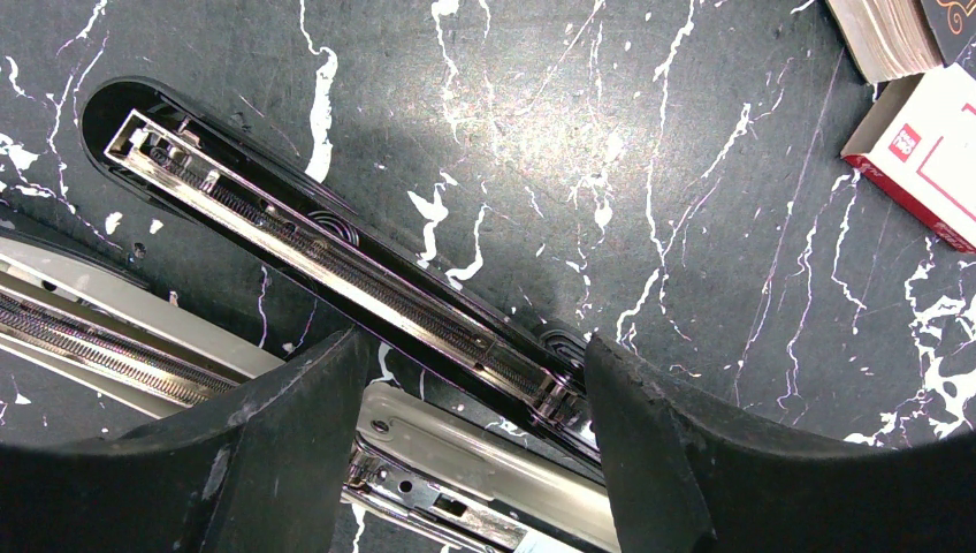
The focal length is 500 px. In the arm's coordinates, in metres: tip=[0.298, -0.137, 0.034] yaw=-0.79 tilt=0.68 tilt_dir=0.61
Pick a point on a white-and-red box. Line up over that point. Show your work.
White-and-red box: pixel (909, 149)
Where the gripper would land: (471, 340)
Offset right in the image ≈ 0.147 m
Offset up in the image ≈ 0.059 m
Image right, in the arm's axes = (cos(yaw), sin(yaw)) = (cos(-0.79), sin(-0.79)) = (0.704, -0.710)
Image up, in the arm's axes = (-sin(yaw), cos(yaw)) = (0.710, 0.704)
Move = offset right × image right + offset up × image up = 0.147 × (0.704, -0.710) + 0.059 × (0.710, 0.704) = (0.145, -0.063) m
Goal = tip + move = (0.298, -0.137) + (0.145, -0.063) = (0.443, -0.200) m
Distance to move = √(0.145² + (-0.063)²) = 0.158 m
Lined up before moving (within 0.02 m)? 0.158 ≥ 0.02, so no
